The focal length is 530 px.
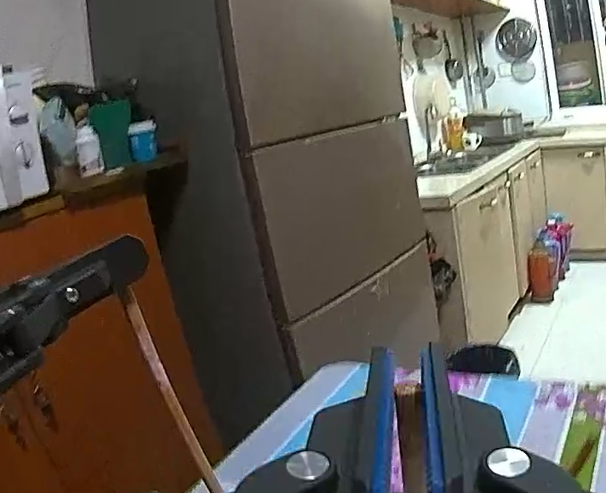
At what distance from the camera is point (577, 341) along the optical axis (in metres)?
2.094

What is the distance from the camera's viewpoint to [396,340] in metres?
1.319

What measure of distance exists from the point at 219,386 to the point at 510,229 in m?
1.651

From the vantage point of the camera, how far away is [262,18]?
3.101 ft

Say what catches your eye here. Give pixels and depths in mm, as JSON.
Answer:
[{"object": "orange cabinet", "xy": [65, 357], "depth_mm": 916}, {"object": "fridge", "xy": [270, 118], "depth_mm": 983}]

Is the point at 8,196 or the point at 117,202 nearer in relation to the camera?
the point at 8,196

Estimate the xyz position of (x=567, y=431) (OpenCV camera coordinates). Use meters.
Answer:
(0.322, 0.237, 0.566)

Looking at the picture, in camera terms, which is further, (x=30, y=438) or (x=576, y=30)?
(x=576, y=30)

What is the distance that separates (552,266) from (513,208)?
47.8 cm

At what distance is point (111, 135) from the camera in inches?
39.03

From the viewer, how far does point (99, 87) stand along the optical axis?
1061mm

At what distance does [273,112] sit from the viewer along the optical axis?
98.6 centimetres

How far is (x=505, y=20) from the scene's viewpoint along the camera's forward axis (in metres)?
3.098

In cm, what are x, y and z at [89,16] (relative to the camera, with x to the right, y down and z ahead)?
(-62.2, -62.0, 127.4)

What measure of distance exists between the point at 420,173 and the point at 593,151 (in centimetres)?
120.2

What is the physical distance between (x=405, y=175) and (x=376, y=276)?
0.287 meters

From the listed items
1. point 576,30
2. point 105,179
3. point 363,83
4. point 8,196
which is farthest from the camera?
point 576,30

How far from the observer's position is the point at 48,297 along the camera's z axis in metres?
0.149
